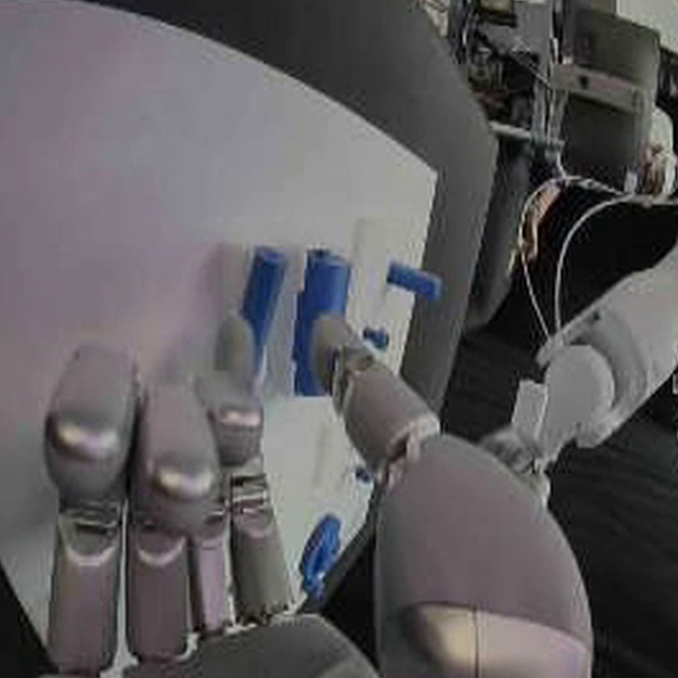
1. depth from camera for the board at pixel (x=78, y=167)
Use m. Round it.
Approx. 0.08 metres
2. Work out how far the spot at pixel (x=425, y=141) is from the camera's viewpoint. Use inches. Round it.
Approx. 13 inches
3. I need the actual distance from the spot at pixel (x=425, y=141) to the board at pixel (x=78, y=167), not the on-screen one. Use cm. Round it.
Approx. 31 centimetres
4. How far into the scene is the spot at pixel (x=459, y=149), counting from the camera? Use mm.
Approx. 421 millimetres
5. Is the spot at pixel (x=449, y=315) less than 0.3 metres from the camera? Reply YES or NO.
NO
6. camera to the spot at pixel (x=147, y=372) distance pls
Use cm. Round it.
Approx. 12 centimetres
